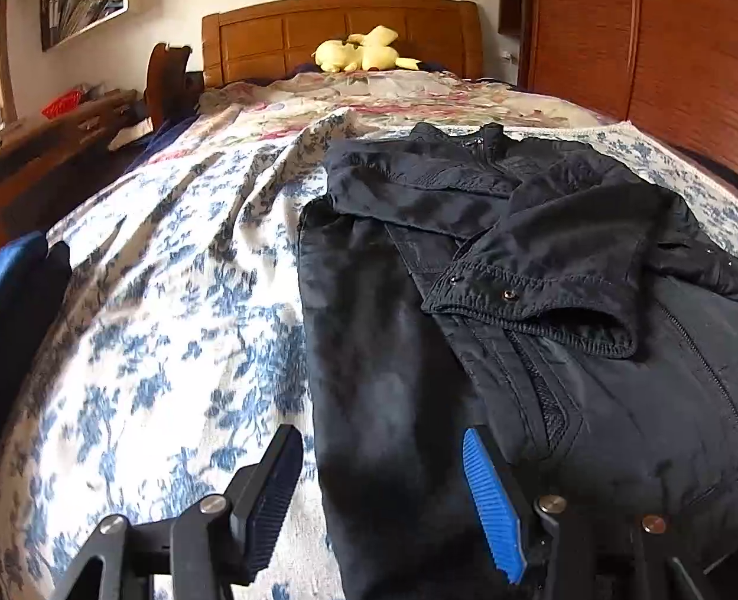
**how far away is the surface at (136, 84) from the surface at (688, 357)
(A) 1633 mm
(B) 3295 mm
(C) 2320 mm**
(C) 2320 mm

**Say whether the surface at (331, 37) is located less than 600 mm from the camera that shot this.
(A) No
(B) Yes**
(A) No

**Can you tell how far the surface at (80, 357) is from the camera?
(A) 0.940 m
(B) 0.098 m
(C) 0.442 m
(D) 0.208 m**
(D) 0.208 m

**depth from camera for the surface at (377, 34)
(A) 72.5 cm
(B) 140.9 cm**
(B) 140.9 cm

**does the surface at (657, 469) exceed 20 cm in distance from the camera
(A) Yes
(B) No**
(B) No

